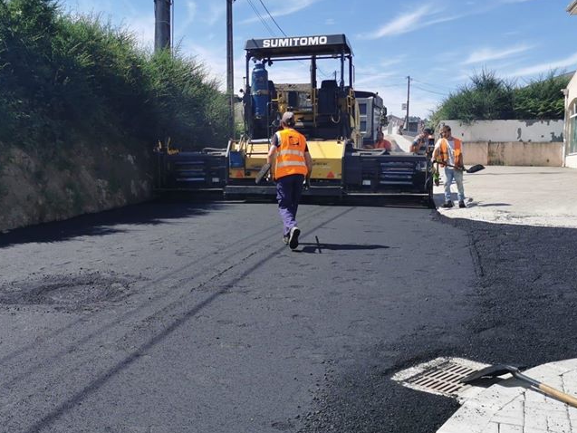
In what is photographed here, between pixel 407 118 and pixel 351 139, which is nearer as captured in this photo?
pixel 351 139

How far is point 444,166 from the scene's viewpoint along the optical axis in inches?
495

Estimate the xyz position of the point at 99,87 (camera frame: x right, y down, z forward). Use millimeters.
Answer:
(-3999, -2731, 12463)

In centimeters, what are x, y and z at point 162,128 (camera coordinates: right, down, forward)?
(-319, -224, 1506)

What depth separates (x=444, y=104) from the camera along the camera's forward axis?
1854 inches

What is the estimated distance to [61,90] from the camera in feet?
35.9

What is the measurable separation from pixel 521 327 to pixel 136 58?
1174 centimetres

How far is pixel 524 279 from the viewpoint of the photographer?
238 inches

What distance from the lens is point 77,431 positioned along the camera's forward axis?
2804mm

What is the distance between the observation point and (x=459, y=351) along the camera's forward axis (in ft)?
13.3

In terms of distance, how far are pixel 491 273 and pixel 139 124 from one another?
1009cm

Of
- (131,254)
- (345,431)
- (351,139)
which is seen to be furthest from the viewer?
(351,139)

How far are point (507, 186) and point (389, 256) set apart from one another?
12934mm

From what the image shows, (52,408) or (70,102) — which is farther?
(70,102)

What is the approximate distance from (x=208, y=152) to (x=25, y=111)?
14.4 ft

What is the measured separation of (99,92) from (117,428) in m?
10.9

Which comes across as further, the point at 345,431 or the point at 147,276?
the point at 147,276

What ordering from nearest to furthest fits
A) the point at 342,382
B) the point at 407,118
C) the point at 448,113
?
the point at 342,382
the point at 448,113
the point at 407,118

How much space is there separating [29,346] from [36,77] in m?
7.80

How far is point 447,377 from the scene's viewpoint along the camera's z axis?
361 cm

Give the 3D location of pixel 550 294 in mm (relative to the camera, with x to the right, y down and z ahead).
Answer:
(2262, 677, 5466)

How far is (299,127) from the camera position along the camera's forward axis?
14126 mm

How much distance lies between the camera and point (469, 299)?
5318mm
